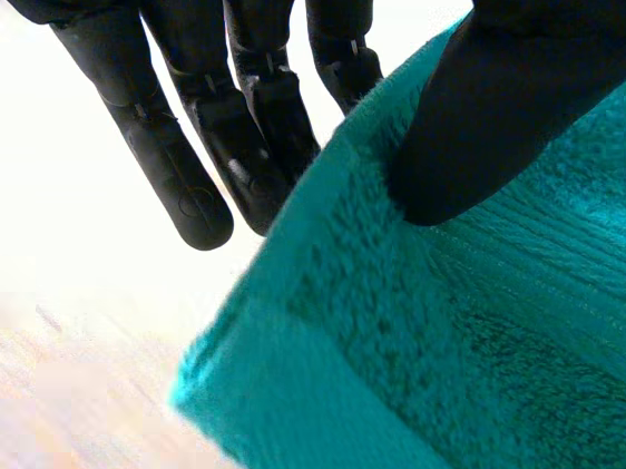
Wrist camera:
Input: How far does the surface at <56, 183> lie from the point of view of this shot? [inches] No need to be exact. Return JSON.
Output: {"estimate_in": 25}
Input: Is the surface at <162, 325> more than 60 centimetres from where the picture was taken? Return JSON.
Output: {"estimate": false}
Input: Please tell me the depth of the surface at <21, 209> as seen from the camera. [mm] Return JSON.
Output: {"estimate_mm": 608}
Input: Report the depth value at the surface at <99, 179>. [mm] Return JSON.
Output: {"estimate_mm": 630}
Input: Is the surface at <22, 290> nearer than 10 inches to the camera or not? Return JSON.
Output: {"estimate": false}
